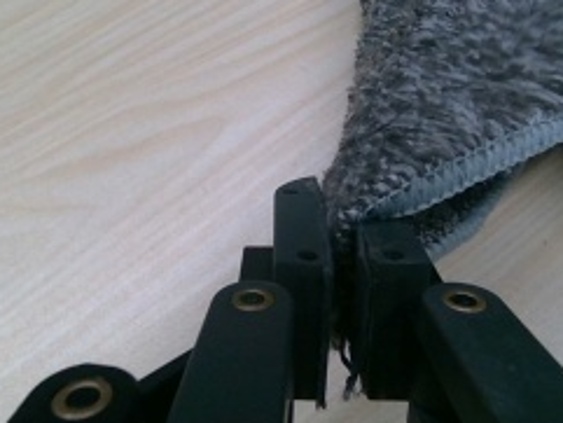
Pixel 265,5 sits 221 millimetres from the camera.
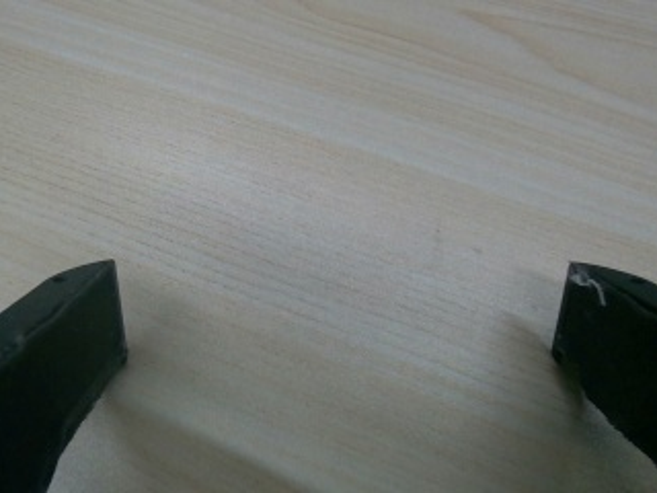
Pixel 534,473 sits 92 millimetres from the camera.
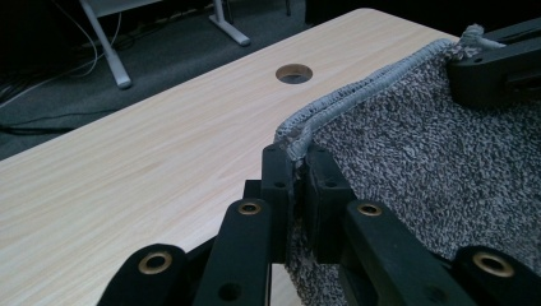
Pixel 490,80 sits 111 millimetres from the camera.
